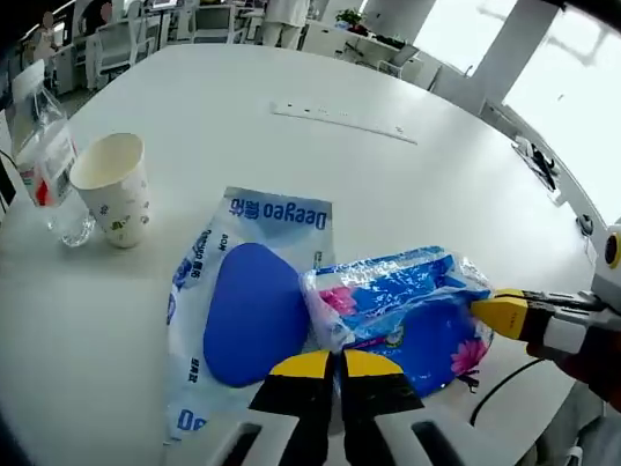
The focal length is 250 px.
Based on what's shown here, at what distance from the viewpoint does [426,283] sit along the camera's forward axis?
0.523 ft

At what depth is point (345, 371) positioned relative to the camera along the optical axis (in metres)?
0.089

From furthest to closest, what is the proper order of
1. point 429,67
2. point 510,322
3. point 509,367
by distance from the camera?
1. point 429,67
2. point 509,367
3. point 510,322

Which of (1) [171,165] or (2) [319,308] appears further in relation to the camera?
(1) [171,165]

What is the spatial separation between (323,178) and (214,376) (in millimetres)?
238

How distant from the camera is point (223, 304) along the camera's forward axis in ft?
0.549

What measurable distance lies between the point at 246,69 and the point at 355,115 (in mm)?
302

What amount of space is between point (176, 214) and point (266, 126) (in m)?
0.196

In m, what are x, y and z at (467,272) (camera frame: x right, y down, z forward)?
(0.122, 0.030, 0.161)

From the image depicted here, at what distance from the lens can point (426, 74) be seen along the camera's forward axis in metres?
2.680

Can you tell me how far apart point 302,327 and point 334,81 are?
0.614 m

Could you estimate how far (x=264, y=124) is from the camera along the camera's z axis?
1.109ft

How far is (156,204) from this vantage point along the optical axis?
213 millimetres

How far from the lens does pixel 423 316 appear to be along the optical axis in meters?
0.137

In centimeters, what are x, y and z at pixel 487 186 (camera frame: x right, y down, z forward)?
(39.2, -11.0, 43.6)

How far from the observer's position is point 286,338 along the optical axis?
16.4cm

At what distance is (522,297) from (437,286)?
0.241ft

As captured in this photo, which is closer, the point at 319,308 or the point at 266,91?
the point at 319,308

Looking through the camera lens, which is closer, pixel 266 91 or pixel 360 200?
pixel 360 200

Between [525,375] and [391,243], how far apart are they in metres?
0.263

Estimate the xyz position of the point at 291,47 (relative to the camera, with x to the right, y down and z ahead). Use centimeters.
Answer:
(-26.8, -205.4, 214.0)

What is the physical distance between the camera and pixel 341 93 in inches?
19.93

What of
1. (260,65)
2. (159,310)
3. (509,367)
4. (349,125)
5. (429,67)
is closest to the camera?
(159,310)
